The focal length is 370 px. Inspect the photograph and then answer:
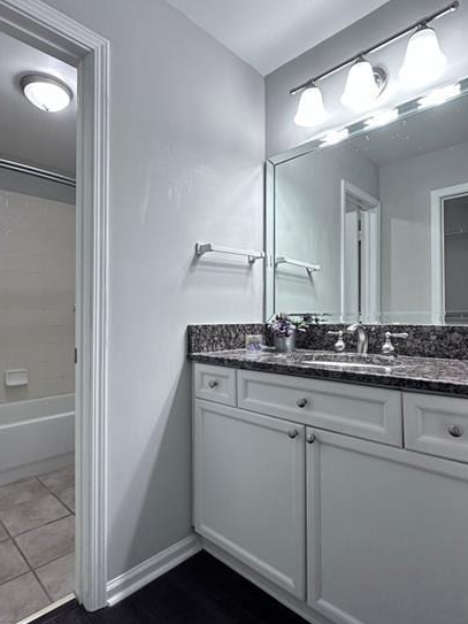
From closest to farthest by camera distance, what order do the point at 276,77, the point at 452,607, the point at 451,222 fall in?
the point at 452,607
the point at 451,222
the point at 276,77

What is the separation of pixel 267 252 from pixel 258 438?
1.05m

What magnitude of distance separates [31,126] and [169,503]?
8.13ft

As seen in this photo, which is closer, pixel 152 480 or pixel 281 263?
pixel 152 480

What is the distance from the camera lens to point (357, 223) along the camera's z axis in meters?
1.84

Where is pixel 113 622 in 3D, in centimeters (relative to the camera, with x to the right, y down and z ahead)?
(-42, 107, 122)

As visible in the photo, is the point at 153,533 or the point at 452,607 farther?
the point at 153,533

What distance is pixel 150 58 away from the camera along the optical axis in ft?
4.85

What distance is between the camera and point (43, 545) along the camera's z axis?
5.29 ft

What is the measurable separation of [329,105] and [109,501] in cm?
201

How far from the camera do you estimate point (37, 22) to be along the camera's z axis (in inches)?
44.8

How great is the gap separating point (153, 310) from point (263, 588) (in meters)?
1.15

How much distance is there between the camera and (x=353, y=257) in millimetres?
1847

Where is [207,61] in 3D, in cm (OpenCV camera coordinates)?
(-13, -118, 173)

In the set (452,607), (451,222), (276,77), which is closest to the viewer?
(452,607)

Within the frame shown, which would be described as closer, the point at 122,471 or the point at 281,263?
the point at 122,471

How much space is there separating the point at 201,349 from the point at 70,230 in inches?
91.0

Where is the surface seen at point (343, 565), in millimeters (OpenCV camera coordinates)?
(328, 776, 1142)

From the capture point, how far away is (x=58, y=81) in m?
1.90

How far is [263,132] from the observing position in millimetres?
2064

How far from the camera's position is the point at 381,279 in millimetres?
1745

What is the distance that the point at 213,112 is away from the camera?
1.76m

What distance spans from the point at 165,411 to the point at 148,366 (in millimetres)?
223
